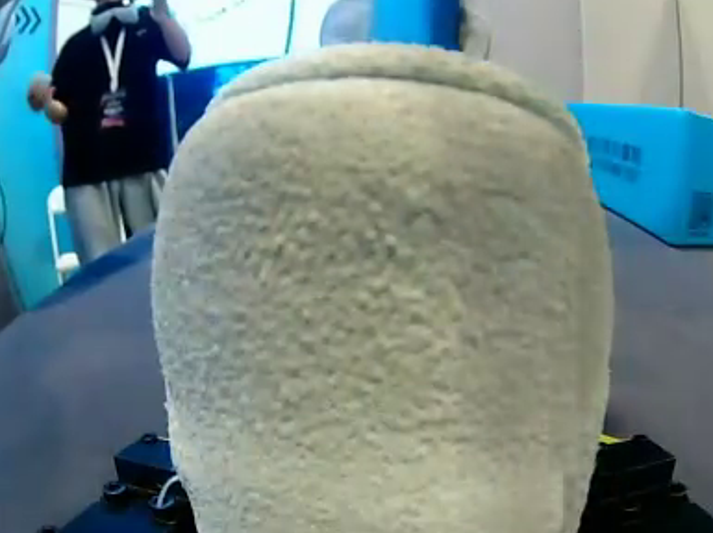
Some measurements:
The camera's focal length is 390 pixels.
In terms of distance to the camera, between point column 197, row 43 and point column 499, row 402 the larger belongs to point column 197, row 43.
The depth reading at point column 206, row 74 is 1703 millimetres.
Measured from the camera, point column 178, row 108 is 1635 millimetres away.
